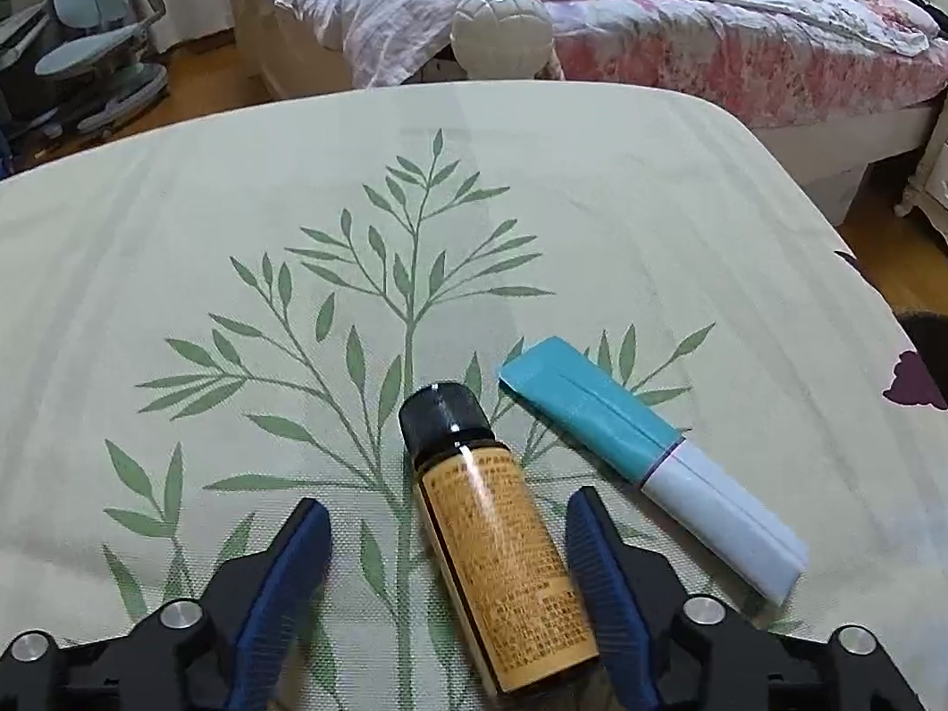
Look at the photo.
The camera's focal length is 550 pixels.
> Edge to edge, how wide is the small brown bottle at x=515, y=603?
About 0.023 m across.
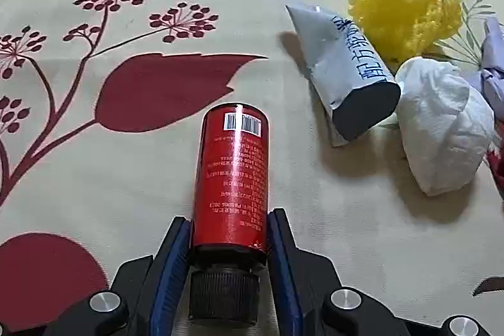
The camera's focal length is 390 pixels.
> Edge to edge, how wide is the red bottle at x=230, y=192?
About 0.021 m across.
